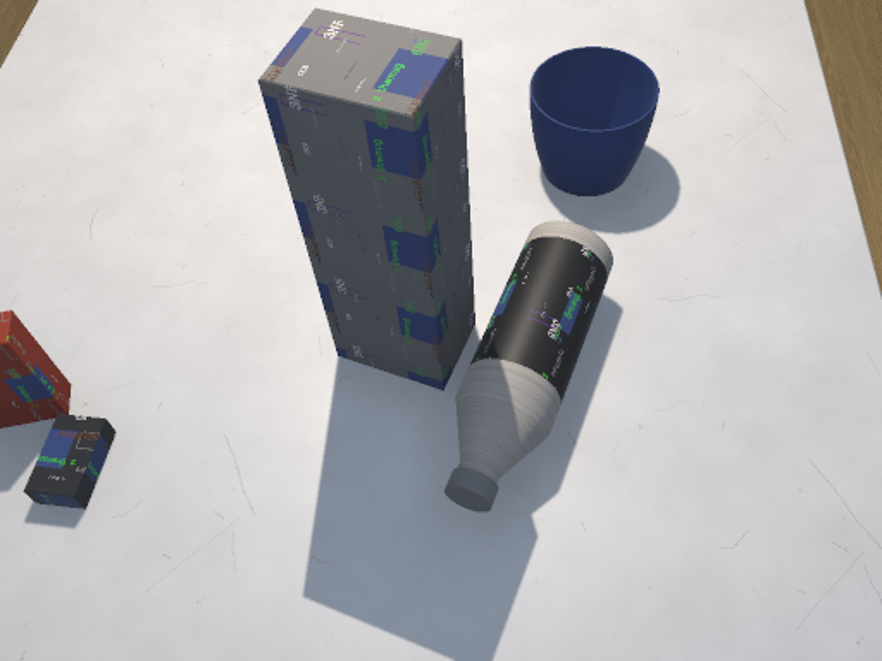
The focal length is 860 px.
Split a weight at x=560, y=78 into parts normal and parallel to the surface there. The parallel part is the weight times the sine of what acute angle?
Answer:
85 degrees
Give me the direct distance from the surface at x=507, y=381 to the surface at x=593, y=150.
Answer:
21.0 cm
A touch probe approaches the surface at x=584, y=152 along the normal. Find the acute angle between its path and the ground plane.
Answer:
5 degrees
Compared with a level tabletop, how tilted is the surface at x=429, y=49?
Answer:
0 degrees
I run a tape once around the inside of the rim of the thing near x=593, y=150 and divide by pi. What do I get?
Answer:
9.2 cm
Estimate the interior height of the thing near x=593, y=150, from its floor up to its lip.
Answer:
7.5 cm
